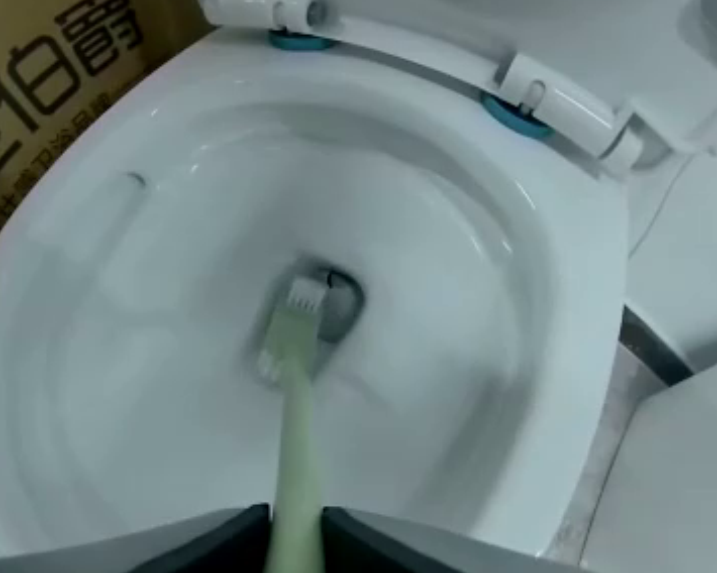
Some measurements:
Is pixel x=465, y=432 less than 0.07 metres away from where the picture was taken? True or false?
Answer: False.
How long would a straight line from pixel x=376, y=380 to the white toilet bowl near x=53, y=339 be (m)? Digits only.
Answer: 0.256
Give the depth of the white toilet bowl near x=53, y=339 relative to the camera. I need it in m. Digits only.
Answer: 0.146
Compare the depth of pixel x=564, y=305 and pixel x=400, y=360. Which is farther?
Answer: pixel x=400, y=360
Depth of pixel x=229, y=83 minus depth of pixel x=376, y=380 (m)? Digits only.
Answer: -0.053
